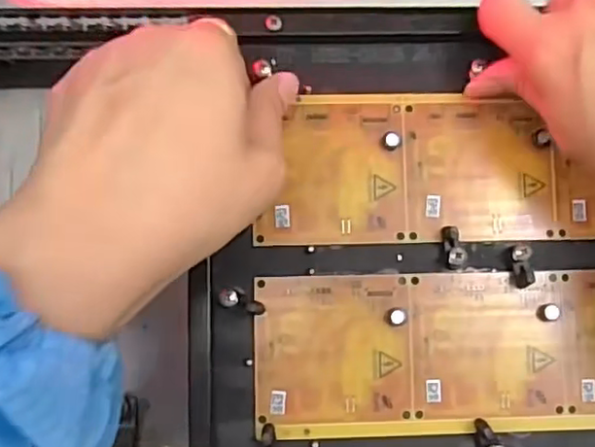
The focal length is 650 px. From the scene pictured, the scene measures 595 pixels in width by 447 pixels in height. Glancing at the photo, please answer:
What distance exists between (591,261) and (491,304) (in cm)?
5.3

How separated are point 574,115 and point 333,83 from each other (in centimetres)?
11.5

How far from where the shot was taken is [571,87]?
24.3cm

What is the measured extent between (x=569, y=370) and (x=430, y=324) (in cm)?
6.9

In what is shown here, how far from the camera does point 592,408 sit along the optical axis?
0.286m

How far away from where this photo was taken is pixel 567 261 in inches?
11.67

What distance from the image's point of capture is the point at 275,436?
11.38 inches

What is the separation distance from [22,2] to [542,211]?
0.871ft

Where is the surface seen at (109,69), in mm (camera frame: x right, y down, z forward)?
(-64, -53, 231)

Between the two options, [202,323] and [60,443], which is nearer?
[60,443]

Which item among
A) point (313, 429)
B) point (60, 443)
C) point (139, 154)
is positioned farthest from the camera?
point (313, 429)

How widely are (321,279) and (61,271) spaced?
0.128m

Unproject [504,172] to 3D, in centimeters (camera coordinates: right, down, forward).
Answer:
(9.9, -2.4, 30.3)

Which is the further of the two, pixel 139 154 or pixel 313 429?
pixel 313 429

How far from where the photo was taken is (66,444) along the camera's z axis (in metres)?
0.190

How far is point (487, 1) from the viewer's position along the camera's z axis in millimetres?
279

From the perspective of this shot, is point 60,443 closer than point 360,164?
Yes

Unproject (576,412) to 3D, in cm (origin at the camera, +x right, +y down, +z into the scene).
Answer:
(12.9, 8.8, 28.6)

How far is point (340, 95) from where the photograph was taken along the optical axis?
311mm

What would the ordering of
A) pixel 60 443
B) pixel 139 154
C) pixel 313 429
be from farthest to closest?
pixel 313 429 > pixel 139 154 > pixel 60 443

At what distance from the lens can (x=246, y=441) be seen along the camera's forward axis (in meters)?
0.290

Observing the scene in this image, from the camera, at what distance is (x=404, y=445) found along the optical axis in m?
0.288

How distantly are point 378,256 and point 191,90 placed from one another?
0.402 ft
